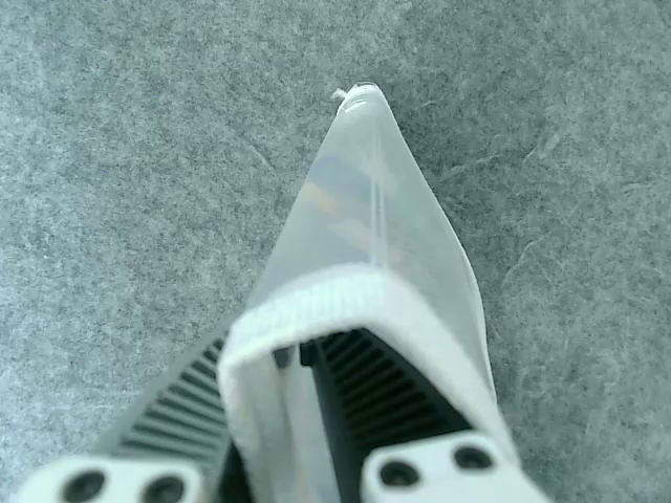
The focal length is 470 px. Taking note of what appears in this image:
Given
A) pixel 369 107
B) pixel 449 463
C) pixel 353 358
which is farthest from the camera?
pixel 369 107

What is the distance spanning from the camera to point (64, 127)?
0.25m

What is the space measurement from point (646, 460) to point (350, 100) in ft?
0.95

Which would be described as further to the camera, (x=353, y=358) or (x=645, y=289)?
(x=645, y=289)

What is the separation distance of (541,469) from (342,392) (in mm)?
258

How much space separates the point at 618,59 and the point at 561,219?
0.306ft

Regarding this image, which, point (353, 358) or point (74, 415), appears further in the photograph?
point (74, 415)

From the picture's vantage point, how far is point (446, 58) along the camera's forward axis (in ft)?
0.84

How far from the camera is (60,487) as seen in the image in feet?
0.21

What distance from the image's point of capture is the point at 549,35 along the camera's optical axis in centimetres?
25.8

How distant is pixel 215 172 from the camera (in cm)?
25.4

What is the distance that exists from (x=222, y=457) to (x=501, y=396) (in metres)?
0.24

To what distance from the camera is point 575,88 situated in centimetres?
26.2

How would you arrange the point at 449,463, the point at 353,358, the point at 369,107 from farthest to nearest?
the point at 369,107 > the point at 353,358 > the point at 449,463

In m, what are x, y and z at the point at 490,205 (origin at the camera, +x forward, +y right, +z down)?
(0.265, 0.087, -0.028)

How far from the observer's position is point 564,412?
0.29 meters

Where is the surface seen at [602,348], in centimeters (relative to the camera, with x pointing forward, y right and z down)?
(28.2, 15.9, 5.5)

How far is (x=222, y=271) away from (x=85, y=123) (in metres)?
0.10

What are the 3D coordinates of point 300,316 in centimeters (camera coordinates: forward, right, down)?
(9.3, -0.7, 1.2)

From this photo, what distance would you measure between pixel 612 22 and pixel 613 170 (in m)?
0.08

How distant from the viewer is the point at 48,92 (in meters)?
0.24

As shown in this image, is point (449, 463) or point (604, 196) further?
point (604, 196)

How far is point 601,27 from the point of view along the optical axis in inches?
10.24
